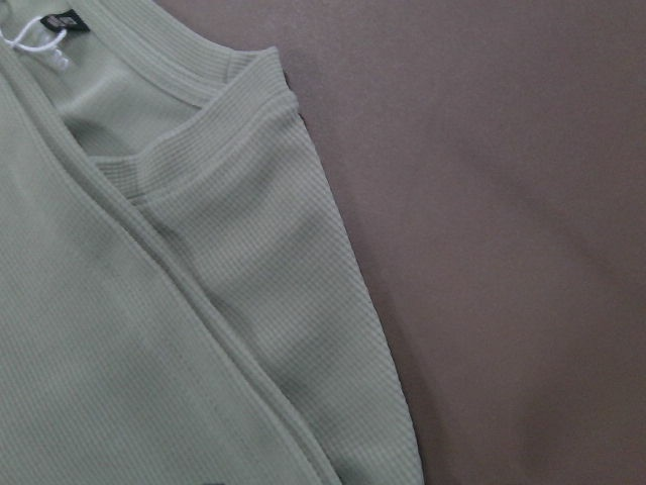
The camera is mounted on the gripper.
- z offset the spot at x=148, y=79 from the spot at x=582, y=108 (centimeters): 2.6
- depth at the spot at x=360, y=91 (centimeters): 17.5
- the spot at x=326, y=390 depth estimate (centimeters): 16.2
- depth to the spot at x=267, y=425 (centimeters): 16.2
- the spot at x=368, y=316 distance to camera (centimeters): 16.2
